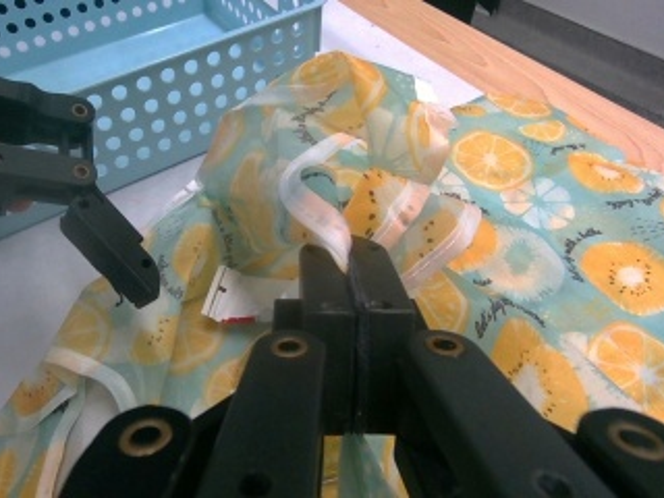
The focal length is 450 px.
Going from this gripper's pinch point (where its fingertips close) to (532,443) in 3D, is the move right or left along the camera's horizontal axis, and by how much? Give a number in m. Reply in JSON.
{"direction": "right", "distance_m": 0.023}

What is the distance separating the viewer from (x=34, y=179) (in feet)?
0.428

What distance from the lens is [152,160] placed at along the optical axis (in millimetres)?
294

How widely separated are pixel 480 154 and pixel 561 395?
165 millimetres

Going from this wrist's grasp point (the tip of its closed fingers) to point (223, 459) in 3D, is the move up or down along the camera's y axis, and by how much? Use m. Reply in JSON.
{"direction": "down", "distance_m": 0.017}

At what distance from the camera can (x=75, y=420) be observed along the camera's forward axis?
204mm

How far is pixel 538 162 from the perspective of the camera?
30.8 centimetres

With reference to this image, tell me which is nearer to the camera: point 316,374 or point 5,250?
point 316,374

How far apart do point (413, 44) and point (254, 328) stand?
33.5 centimetres

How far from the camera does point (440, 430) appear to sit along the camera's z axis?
0.061 metres

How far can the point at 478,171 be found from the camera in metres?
0.303

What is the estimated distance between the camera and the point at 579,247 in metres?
0.268

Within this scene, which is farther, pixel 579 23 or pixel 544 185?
pixel 579 23

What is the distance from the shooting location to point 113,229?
14.3cm

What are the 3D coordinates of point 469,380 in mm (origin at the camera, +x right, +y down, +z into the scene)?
(19, 19, 65)

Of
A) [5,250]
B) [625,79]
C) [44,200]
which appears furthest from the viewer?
[625,79]

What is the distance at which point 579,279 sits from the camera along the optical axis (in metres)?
0.256

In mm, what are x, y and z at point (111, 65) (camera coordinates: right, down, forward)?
(-197, -164, 385)

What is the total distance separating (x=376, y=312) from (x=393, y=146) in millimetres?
107

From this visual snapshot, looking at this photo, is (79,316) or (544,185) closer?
(79,316)

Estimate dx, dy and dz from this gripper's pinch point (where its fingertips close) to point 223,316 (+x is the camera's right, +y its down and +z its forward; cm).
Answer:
(-5.6, 2.8, 11.4)

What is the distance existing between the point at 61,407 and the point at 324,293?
0.187 metres

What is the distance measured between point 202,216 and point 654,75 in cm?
166.2

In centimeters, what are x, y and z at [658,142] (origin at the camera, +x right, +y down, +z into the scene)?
(24.6, -8.1, 35.8)

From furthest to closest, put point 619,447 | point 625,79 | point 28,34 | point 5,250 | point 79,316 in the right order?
point 625,79 > point 28,34 > point 5,250 > point 79,316 > point 619,447

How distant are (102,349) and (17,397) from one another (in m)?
0.065

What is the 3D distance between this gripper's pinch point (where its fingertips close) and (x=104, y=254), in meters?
0.081
